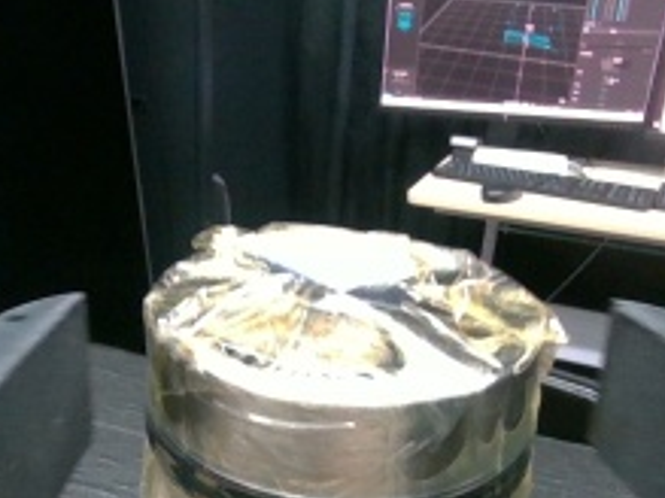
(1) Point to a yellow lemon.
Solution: I can't spot any yellow lemon.
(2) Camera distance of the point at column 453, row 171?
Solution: Seen from the camera, the point at column 453, row 171 lies at a depth of 1.66 m.
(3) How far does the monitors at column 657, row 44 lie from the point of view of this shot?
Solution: The scene depth at the monitors at column 657, row 44 is 1.64 m.
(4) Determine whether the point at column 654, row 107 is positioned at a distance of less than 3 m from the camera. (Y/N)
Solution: Y.
